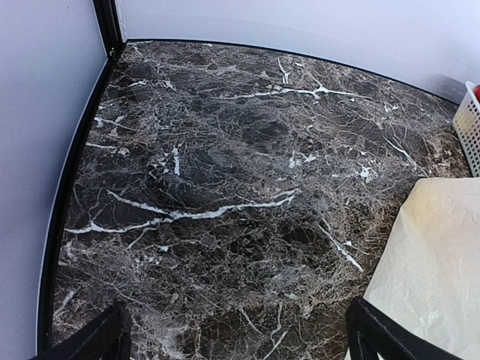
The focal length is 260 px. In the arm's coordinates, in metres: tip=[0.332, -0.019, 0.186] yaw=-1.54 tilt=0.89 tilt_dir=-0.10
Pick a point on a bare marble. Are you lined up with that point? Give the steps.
Bare marble: at (247, 175)
Spot straight below the gripper: (213, 306)
Offset right in the picture ≈ 0.040 m
Offset up in the picture ≈ 0.153 m
Picture right, in the arm's axes = (cos(yaw), sin(yaw)) = (cos(-1.54), sin(-1.54)) = (0.031, -1.000)
Picture up, in the arm's axes = (-sin(yaw), cos(yaw)) = (1.000, 0.031)
Move = offset right × picture right + offset up × picture up = 0.040 × (0.031, -1.000) + 0.153 × (1.000, 0.031) = (0.154, -0.035) m
Target = tip + move = (0.332, -0.019) + (0.154, -0.035) = (0.486, -0.054) m
Length of the move = √(0.154² + (-0.035)²) = 0.158 m
Lined up (within 0.02 m)? 0.158 ≥ 0.02, so no
